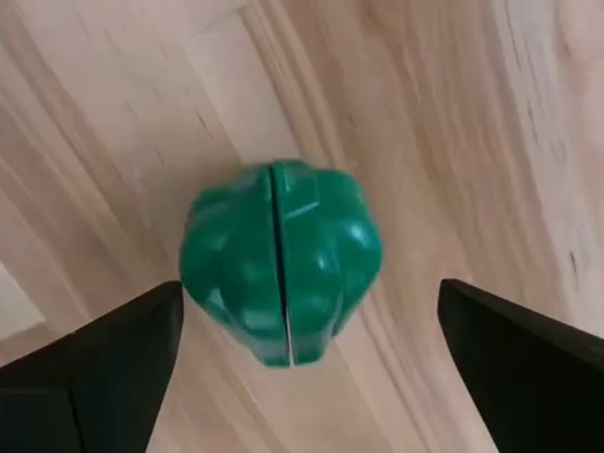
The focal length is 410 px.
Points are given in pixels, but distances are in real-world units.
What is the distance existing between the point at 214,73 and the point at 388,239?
0.240 ft

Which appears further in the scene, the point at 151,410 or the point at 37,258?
the point at 37,258

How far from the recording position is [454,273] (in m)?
0.140

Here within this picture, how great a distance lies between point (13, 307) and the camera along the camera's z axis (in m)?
0.135

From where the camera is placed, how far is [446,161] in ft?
0.409

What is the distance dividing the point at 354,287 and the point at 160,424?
114mm

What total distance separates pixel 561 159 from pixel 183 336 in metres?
0.136

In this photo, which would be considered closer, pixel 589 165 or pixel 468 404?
pixel 589 165

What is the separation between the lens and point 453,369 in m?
0.156

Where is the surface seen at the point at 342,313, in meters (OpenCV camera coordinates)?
(0.010, 0.021, 0.098)

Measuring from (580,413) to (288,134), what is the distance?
3.56 inches

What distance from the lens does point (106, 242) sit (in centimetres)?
12.8

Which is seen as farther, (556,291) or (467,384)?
(556,291)

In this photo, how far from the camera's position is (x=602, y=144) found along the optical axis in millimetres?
126

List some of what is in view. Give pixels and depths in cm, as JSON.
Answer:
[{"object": "dark green toy pepper", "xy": [281, 259], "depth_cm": 8.9}]

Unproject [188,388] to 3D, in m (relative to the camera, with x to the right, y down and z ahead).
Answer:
(-0.044, 0.062, 0.153)

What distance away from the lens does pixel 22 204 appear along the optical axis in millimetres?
122

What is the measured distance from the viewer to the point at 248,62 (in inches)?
4.36
